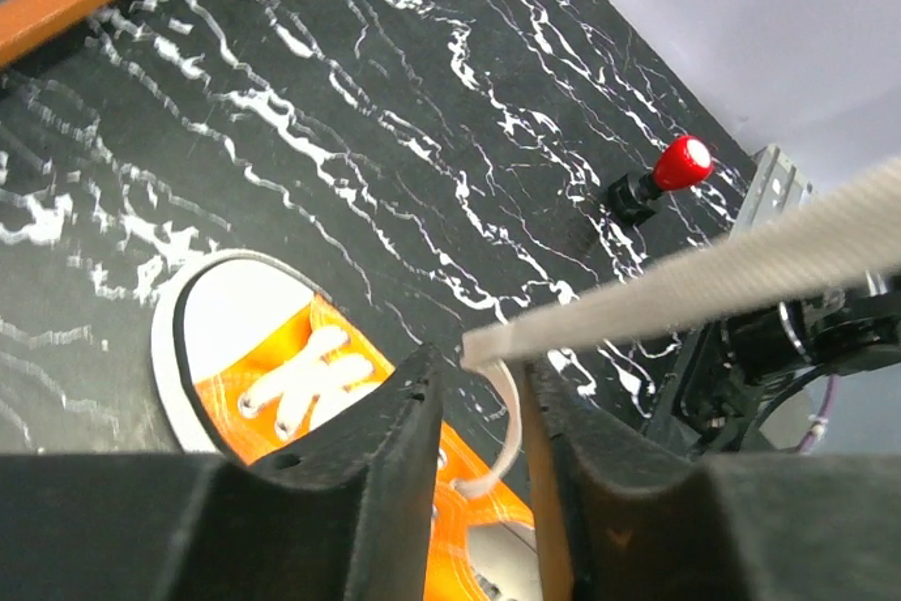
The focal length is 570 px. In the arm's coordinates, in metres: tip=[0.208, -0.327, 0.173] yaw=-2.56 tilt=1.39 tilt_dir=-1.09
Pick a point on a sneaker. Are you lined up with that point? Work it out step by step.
Sneaker: at (265, 362)
Going straight down, the gripper lands at: (316, 461)
Error right in the image: about -0.038 m
Error up in the image: about 0.028 m
Image right, in the arm's axes = (cos(yaw), sin(yaw)) = (cos(-2.56), sin(-2.56)) = (-0.836, -0.549)
Image up, in the arm's axes = (-sin(yaw), cos(yaw)) = (0.549, -0.836)
Move = error right * image right + error up * image up = -0.038 * (-0.836, -0.549) + 0.028 * (0.549, -0.836) = (0.047, -0.003) m
Goal = tip + move = (0.208, -0.327) + (0.047, -0.003) = (0.255, -0.330) m
Length of the move = sqrt(0.047^2 + (-0.003)^2) = 0.047 m
Lined up (within 0.02 m)? 0.047 >= 0.02, so no
